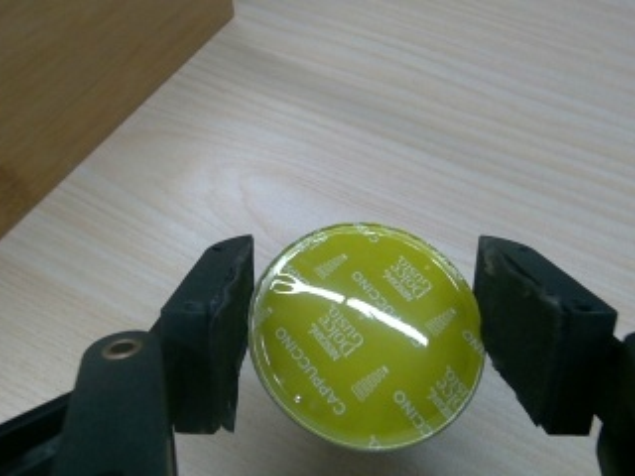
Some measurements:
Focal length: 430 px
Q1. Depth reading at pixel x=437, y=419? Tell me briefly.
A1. The estimated depth of pixel x=437, y=419 from the camera is 7.7 cm.

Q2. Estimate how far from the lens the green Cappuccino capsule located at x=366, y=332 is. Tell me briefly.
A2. The distance between the lens and the green Cappuccino capsule located at x=366, y=332 is 8.2 cm.

